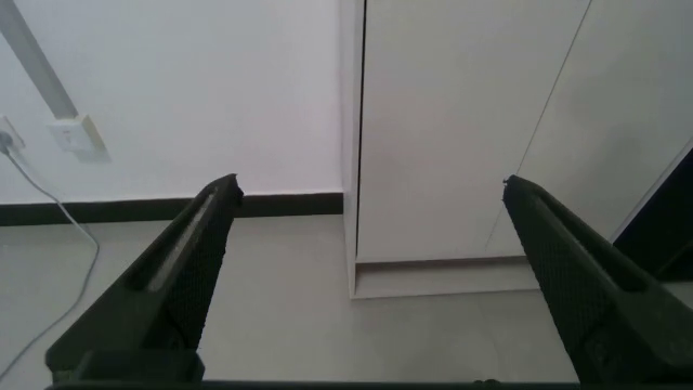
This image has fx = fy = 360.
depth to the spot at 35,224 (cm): 95.1
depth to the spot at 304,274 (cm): 85.1
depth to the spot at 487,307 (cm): 79.9
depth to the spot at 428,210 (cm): 61.8
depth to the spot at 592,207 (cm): 64.1
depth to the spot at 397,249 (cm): 68.5
